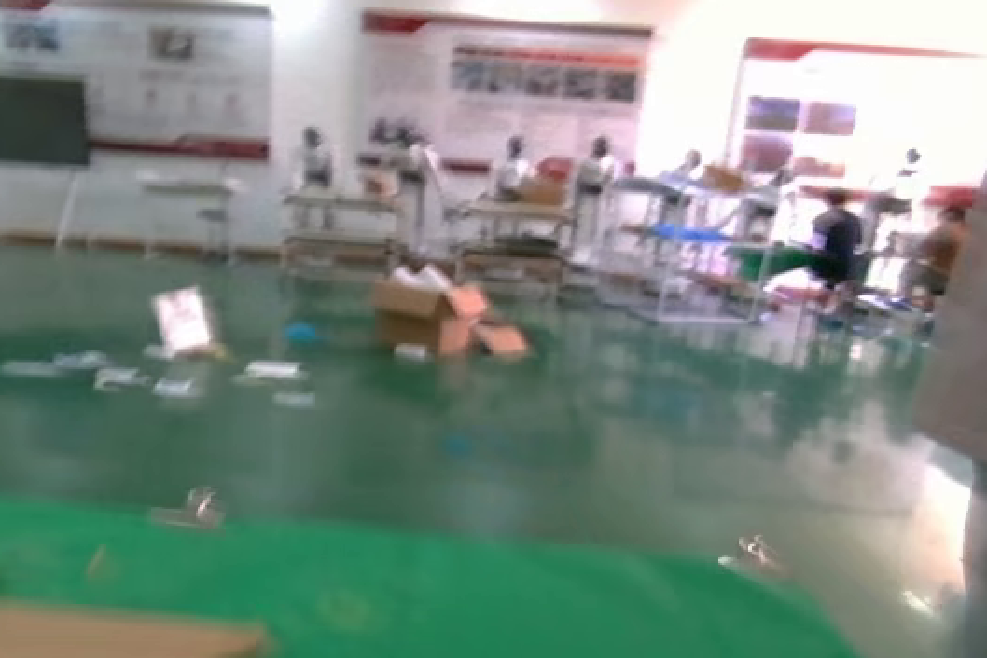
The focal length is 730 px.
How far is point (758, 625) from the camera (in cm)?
64.1
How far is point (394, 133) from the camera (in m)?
6.07
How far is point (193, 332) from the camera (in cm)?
408.2
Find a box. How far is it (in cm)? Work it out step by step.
Pixel: (417, 315)
Endpoints: (377, 314), (472, 322)
Size in the image = √((472 - 377)² + (322 - 314)²) = 95 px
Real size ≈ 58.3 cm
Distance from the camera = focal length · real size / size in the image = 730 · 58.3 / 95 = 448.0 cm
